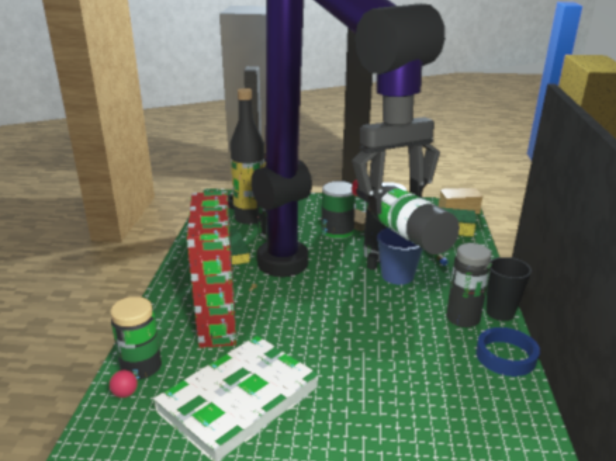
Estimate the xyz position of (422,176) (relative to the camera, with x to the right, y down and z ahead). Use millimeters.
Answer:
(168, -79, 879)

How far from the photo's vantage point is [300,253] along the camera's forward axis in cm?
119.4

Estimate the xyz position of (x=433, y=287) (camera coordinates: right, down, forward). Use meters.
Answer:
(0.243, 0.111, 1.151)

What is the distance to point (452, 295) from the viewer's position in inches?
40.26

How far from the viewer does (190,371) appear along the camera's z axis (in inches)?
36.63

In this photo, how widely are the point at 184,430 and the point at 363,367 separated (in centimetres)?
29.7

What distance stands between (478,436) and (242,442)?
32.7cm

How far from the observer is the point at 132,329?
863 mm

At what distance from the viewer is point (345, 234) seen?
131.3cm

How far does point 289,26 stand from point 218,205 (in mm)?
309

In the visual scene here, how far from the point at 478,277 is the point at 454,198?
46.1 cm

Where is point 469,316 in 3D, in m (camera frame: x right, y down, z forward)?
(0.276, 0.149, 1.019)

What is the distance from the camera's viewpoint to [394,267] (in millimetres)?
1137

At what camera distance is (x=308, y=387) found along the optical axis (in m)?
0.882

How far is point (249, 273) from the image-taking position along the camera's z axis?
1.193 m

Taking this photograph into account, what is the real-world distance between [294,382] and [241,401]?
85 mm

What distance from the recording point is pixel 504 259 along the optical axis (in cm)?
106.2
